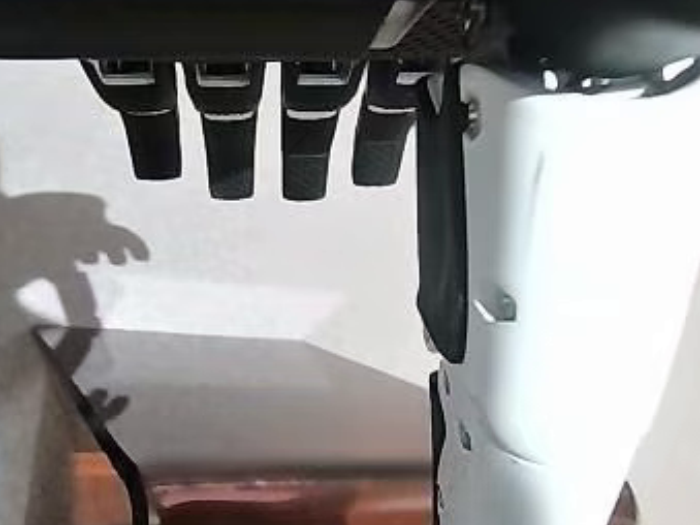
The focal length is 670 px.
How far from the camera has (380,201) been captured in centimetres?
76.6

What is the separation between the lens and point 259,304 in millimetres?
661

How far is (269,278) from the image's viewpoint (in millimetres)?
672

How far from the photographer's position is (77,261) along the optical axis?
1.855 feet

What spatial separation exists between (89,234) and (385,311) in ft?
1.077

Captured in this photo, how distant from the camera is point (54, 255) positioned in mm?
555

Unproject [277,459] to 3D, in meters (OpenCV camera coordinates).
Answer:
(-0.029, 0.078, 0.266)

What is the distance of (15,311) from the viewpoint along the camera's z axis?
1.741 ft

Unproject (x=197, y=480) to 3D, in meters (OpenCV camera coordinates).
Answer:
(-0.054, 0.078, 0.236)

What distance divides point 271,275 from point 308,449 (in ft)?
1.303

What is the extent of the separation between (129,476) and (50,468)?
0.350m

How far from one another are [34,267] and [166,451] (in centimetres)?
35.6

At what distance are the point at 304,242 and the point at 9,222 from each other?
290 mm

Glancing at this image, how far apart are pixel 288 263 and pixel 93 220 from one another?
0.201 meters

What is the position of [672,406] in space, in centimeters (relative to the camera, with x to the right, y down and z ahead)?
(42.4, 19.0, 95.2)

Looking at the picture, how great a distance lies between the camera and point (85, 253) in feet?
1.872

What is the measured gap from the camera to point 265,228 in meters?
0.678

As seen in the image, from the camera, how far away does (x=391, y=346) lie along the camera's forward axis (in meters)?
0.744
